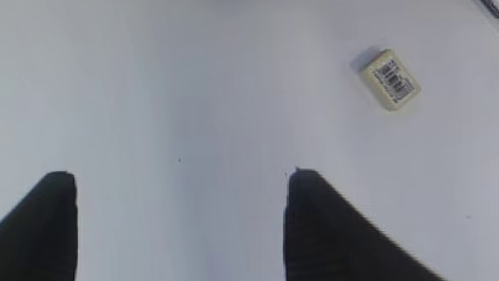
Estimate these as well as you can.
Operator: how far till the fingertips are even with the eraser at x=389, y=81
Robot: 23.3 centimetres along the approach axis.
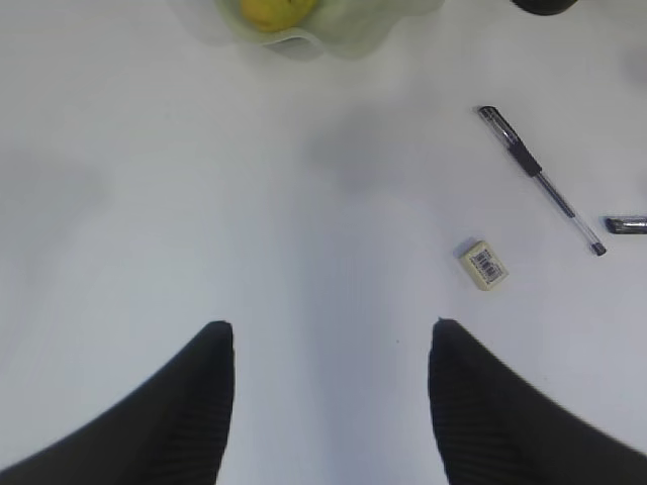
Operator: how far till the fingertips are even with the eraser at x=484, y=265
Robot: 23.4 centimetres along the approach axis.
